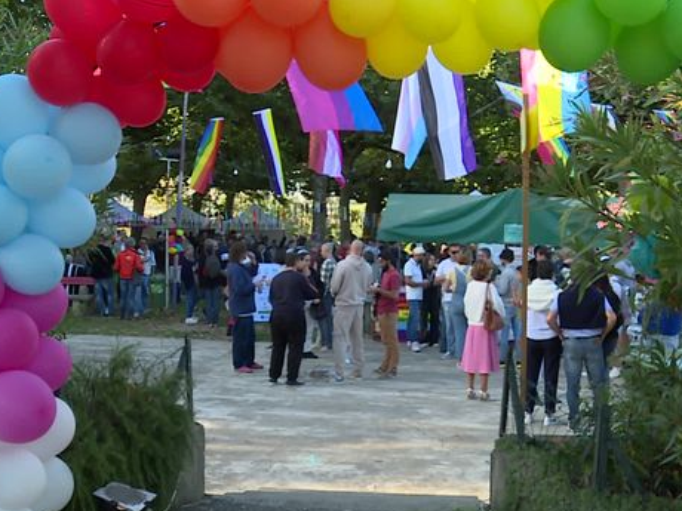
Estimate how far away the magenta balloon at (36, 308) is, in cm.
433.6
